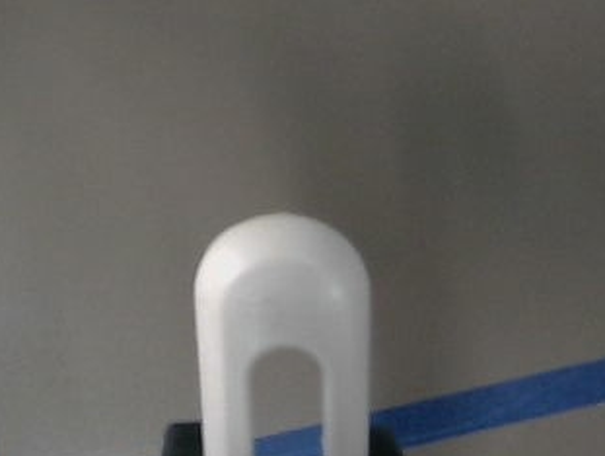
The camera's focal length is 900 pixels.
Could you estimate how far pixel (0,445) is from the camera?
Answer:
23.0 cm
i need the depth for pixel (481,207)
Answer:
23.0 cm
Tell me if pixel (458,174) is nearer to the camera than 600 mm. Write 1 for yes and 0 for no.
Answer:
1
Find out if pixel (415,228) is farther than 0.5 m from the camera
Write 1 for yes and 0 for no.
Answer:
0
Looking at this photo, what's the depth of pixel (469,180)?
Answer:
23.1 cm
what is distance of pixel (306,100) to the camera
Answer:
23.3 cm
